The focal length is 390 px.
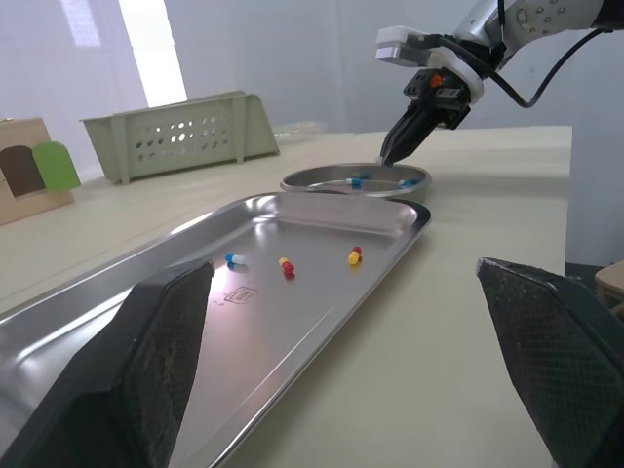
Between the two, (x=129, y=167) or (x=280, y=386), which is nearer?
(x=280, y=386)

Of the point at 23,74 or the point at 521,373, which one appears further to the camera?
the point at 23,74

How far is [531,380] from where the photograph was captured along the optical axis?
0.079 metres

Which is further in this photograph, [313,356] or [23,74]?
[23,74]

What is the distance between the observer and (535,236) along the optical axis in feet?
0.989

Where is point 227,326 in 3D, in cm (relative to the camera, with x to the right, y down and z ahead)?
(-5.4, 5.7, 23.9)

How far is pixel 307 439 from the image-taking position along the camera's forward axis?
159 millimetres

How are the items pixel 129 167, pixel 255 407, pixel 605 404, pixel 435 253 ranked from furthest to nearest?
pixel 129 167, pixel 435 253, pixel 255 407, pixel 605 404

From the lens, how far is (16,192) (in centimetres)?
53.9

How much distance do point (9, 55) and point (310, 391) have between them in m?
0.914

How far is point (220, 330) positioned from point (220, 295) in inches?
1.67

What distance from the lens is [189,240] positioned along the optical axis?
0.349m

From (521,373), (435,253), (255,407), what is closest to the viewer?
(521,373)

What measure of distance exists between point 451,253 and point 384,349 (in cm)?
12.0

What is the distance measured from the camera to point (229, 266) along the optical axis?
317 mm

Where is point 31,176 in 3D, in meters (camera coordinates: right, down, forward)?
(-0.412, -0.084, 0.551)

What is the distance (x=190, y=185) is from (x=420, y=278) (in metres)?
0.441

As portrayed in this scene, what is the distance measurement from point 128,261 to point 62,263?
125 millimetres

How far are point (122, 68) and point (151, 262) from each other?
0.808 m

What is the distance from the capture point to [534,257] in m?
0.272

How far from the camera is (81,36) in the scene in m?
0.828

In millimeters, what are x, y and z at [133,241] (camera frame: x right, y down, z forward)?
(-193, 7, 406)

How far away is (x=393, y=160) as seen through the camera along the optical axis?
16.01 inches
